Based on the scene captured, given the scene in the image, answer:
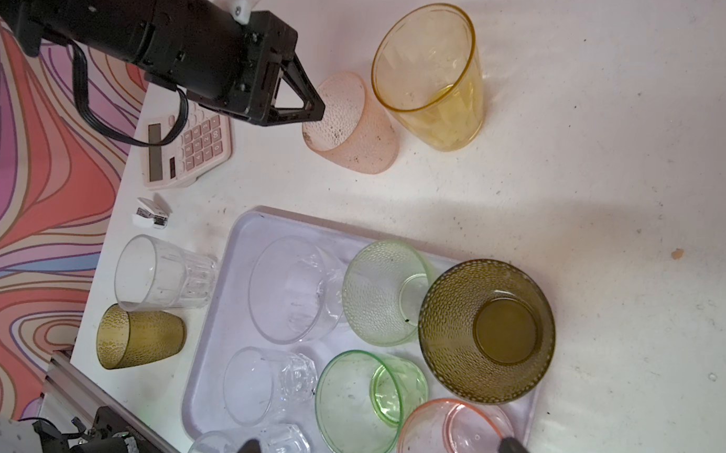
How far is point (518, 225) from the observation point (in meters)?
0.294

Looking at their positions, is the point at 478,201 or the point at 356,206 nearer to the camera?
the point at 478,201

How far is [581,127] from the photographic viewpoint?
0.948 feet

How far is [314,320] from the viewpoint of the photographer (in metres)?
0.372

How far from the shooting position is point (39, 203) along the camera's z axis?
24.36 inches

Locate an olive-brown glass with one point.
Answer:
(487, 330)

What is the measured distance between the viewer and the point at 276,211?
443mm

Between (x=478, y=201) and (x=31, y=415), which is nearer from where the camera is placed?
(x=478, y=201)

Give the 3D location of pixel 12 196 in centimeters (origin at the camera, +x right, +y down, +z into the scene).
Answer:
(-56.5, -4.4, 59.4)

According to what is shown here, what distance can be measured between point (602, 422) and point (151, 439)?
52.0cm

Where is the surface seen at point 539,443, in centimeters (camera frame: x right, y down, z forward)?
(13.2, 15.3, 24.6)

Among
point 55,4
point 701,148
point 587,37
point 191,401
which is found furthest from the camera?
point 191,401

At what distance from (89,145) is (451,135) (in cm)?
67.9

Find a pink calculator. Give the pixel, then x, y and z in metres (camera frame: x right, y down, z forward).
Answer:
(188, 150), at (-0.252, -0.101, 0.531)

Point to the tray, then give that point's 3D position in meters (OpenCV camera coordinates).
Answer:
(212, 380), at (-0.185, 0.179, 0.427)

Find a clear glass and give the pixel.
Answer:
[157, 273]

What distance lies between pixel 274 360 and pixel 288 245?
0.400ft

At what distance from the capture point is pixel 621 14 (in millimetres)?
296

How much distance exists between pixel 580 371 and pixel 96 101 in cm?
83.1

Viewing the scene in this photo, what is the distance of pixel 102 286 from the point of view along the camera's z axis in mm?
615

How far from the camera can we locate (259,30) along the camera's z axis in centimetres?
25.3
